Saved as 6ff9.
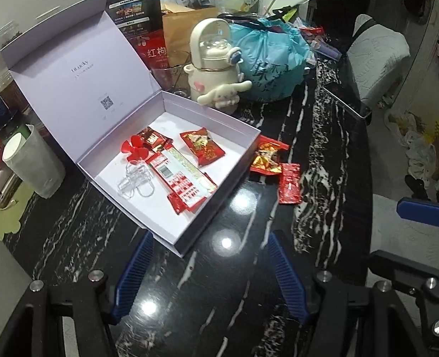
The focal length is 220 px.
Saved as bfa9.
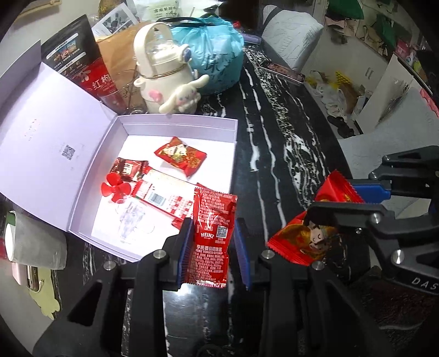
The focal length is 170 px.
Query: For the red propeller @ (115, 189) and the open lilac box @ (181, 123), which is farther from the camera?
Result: open lilac box
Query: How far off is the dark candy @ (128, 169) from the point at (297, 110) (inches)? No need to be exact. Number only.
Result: 15
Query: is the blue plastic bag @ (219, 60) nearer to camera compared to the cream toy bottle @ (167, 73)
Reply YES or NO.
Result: NO
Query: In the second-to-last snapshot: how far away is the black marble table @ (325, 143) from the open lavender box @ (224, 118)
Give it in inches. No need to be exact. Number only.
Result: 8
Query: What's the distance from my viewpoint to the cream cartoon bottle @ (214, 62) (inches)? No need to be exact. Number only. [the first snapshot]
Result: 13
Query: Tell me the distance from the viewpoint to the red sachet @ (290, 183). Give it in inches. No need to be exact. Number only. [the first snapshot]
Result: 14
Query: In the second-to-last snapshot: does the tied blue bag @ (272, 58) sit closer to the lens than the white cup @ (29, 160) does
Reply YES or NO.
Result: NO
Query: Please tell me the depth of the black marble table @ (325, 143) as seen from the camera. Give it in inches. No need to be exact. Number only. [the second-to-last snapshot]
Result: 16
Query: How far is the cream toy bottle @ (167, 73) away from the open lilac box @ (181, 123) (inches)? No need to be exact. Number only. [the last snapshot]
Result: 3
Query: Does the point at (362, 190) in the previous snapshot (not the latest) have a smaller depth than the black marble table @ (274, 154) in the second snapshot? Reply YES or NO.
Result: NO
